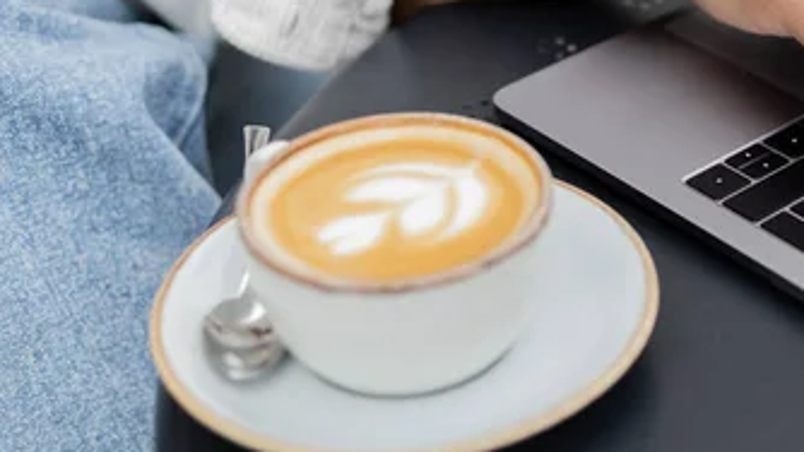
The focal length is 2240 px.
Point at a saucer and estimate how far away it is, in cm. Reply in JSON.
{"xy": [444, 419], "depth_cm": 71.5}
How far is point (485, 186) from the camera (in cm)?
73.8
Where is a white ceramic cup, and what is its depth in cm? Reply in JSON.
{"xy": [398, 311], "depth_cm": 68.6}
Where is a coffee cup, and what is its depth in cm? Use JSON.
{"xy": [395, 248], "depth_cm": 70.9}
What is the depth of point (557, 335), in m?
0.746
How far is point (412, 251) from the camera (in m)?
0.709
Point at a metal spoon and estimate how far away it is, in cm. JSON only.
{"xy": [244, 318], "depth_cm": 73.8}
